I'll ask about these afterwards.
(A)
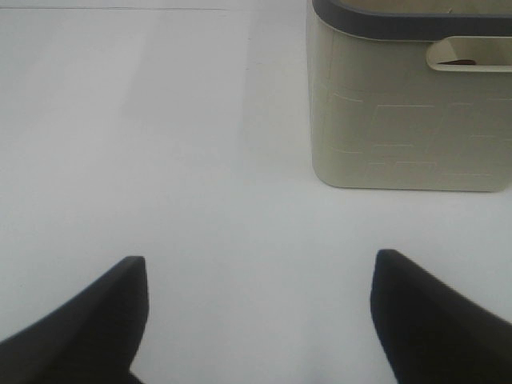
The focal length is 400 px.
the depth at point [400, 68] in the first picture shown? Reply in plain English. Point [400, 68] in the first picture shown lies at roughly 297 millimeters from the camera.
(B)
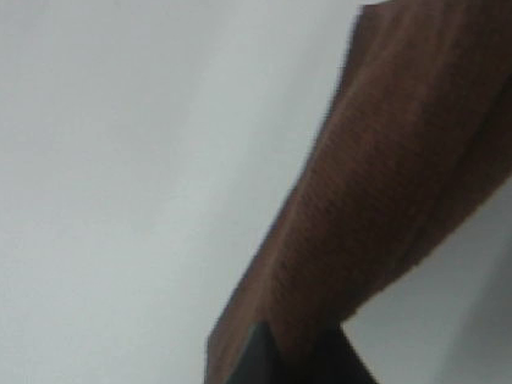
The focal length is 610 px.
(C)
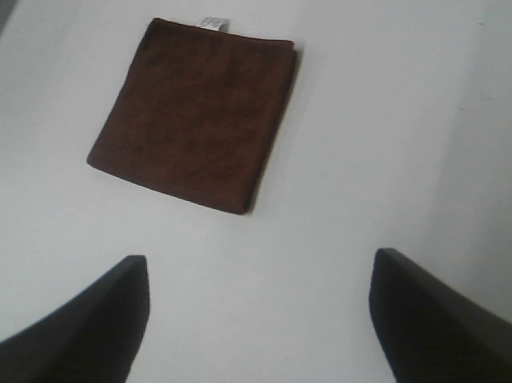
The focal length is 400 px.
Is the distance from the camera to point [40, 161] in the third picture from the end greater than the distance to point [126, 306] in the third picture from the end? Yes.
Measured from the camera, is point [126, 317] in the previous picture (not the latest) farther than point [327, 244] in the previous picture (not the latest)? Yes.
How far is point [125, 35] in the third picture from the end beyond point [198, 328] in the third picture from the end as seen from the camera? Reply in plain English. Point [125, 35] in the third picture from the end sits deeper in the scene than point [198, 328] in the third picture from the end, by 297 millimeters.
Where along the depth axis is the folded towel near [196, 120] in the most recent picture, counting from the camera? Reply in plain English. The z-distance from the camera to the folded towel near [196, 120] in the most recent picture is 354 millimeters.
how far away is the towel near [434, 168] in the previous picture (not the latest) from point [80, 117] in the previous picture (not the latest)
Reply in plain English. The real-world distance between point [80, 117] in the previous picture (not the latest) and the towel near [434, 168] in the previous picture (not the latest) is approximately 303 millimeters.
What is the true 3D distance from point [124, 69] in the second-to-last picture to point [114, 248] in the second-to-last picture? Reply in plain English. Between point [124, 69] in the second-to-last picture and point [114, 248] in the second-to-last picture, the distance is 105 millimeters.
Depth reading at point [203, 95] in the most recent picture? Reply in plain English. Judging by eye, point [203, 95] in the most recent picture is 358 millimeters from the camera.
